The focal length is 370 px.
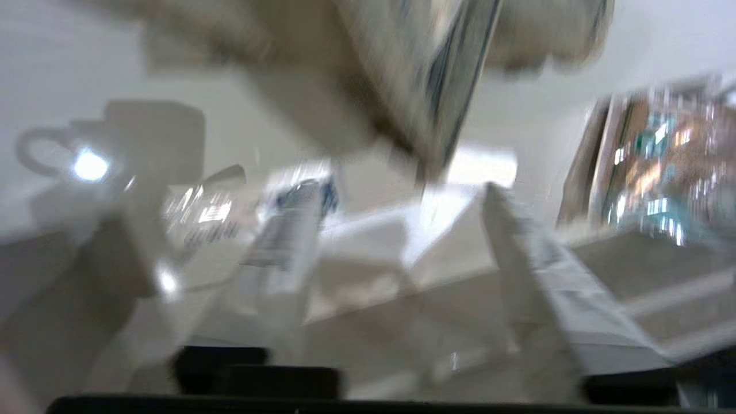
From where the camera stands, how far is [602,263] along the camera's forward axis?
1.805 feet

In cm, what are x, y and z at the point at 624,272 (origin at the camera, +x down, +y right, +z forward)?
(8.4, 35.6, 52.0)

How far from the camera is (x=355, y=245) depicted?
461mm

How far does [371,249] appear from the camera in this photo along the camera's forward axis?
1.534ft

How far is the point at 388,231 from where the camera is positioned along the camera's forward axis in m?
0.464

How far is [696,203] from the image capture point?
0.520 m

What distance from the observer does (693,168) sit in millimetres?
504

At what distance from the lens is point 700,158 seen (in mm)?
501

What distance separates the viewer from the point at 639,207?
0.519m

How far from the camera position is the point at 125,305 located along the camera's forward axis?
0.419 m

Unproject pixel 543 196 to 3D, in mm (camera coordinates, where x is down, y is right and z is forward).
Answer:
(-24, 253, 543)

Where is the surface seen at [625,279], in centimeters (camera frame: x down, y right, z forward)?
(9.1, 35.0, 50.8)
